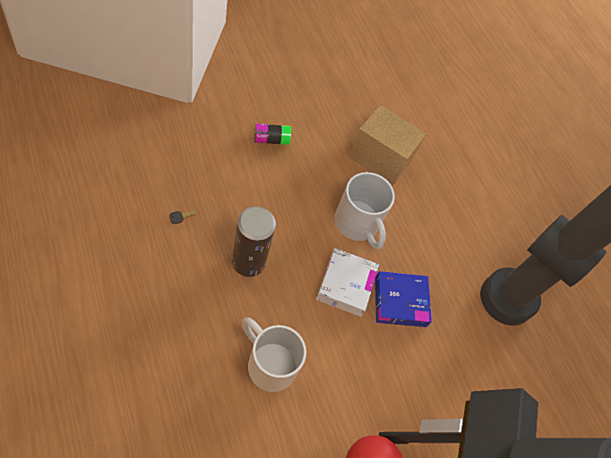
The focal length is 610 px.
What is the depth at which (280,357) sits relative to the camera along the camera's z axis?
89.1 centimetres

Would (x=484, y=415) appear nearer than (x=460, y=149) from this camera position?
Yes

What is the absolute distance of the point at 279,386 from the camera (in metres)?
0.85

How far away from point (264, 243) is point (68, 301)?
30.0 cm

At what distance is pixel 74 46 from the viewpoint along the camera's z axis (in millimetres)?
1019

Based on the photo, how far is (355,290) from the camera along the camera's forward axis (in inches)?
36.84

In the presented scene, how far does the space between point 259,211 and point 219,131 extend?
0.911ft

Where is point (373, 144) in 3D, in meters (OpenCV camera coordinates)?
(0.113, -0.142, 1.024)

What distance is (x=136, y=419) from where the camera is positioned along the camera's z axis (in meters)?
0.82

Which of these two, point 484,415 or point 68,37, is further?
point 68,37

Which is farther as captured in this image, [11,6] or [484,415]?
[11,6]

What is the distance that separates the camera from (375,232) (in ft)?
3.30

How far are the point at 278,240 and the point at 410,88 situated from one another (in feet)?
1.44

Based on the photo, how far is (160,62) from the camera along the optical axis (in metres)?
1.01

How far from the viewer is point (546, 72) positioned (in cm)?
127.7

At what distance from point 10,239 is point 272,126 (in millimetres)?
455

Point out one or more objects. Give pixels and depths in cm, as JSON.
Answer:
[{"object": "can", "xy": [253, 241], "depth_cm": 83.6}, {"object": "box", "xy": [348, 282], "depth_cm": 94.0}, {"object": "mug", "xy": [368, 199], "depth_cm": 102.9}, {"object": "battery", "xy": [272, 134], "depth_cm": 104.7}]

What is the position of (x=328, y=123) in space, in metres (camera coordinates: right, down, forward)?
(0.042, -0.193, 1.116)
